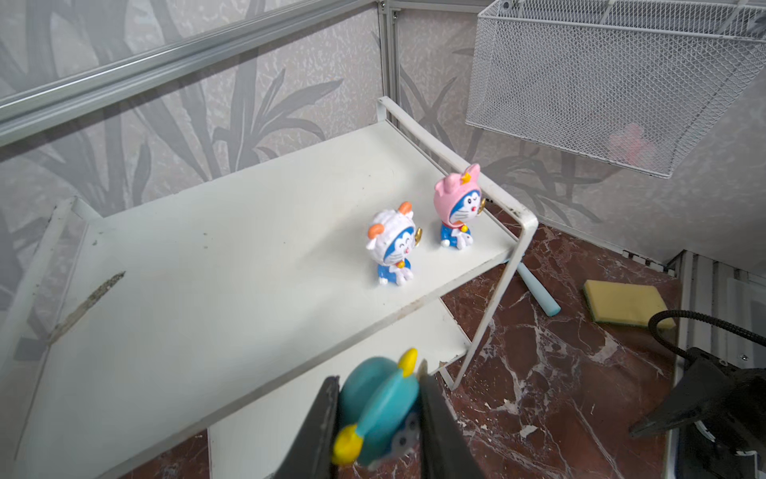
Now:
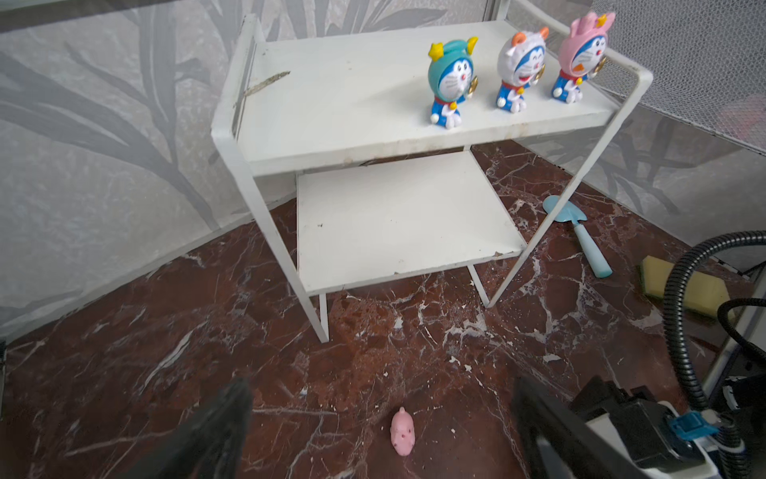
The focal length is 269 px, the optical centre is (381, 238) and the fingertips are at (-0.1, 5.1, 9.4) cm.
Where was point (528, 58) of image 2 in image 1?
[394, 247]
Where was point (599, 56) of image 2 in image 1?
[475, 211]
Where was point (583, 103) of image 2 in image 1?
[476, 246]
